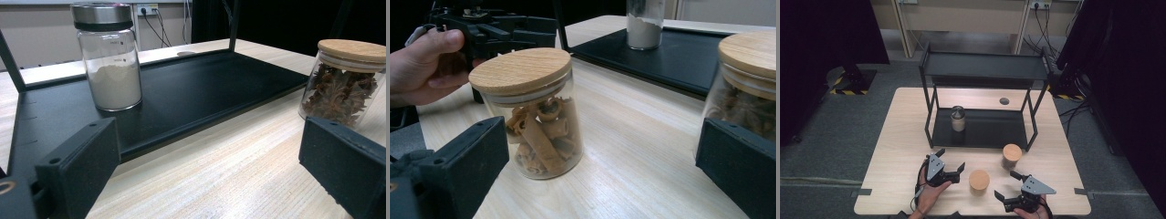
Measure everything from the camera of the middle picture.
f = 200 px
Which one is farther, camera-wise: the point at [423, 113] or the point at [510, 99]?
The point at [423, 113]
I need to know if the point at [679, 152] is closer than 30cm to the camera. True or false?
True
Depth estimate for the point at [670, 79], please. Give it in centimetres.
24.9cm
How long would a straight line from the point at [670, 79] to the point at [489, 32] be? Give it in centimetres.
21.3cm
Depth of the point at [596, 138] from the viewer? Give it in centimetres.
19.2cm
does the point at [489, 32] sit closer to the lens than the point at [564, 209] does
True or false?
False
